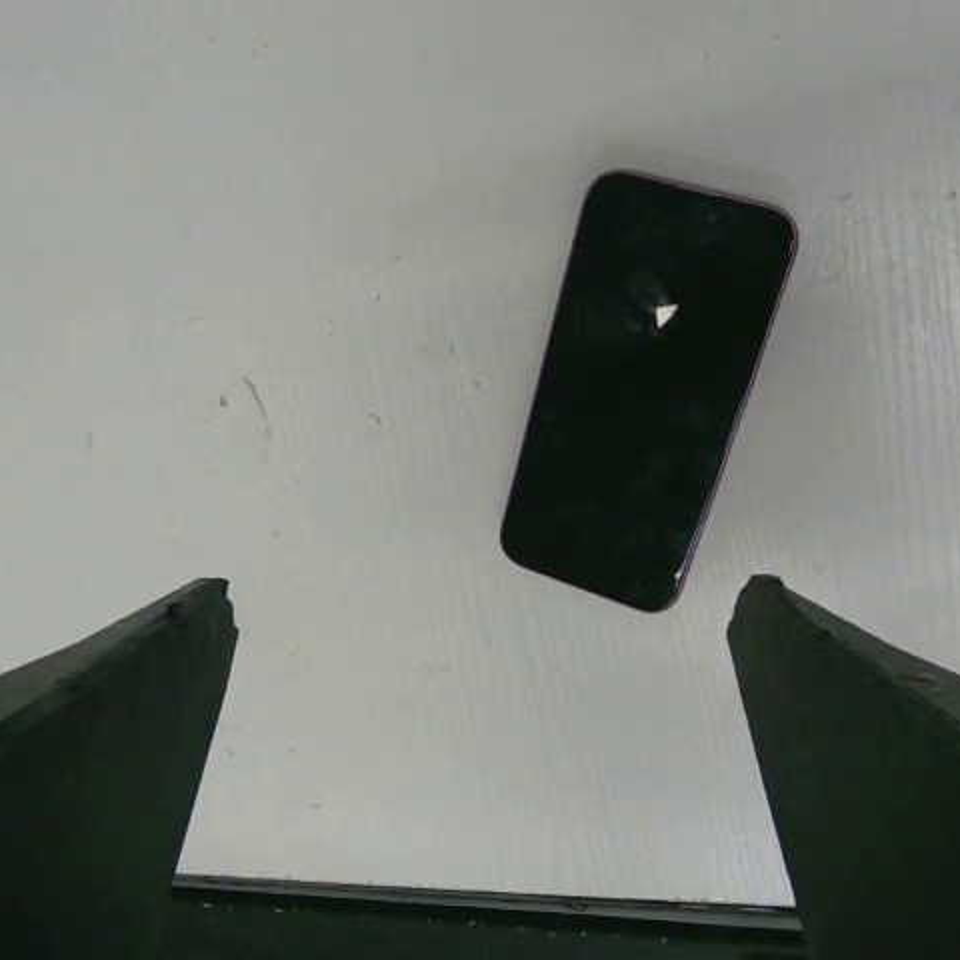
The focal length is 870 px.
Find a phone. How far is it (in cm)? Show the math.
Location: (683, 251)
Opposite edges: (590, 590), (699, 188)
Span in the image = √((699 − 590)² + (590 − 188)²) = 417 px
Real span ≈ 14.4 cm
Distance from the camera = focal length × real span ÷ span in the image = 870 × 14.4 ÷ 417 = 30.0 cm
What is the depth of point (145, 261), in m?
0.362
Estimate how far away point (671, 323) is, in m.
0.287
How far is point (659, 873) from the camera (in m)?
0.352
